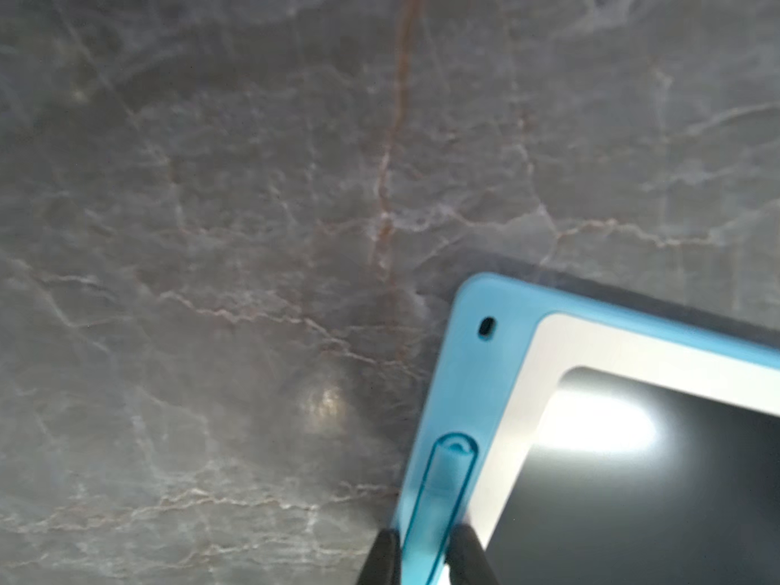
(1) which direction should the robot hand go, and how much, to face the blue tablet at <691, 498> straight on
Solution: You'd go 63 millimeters right and 18 millimeters up.
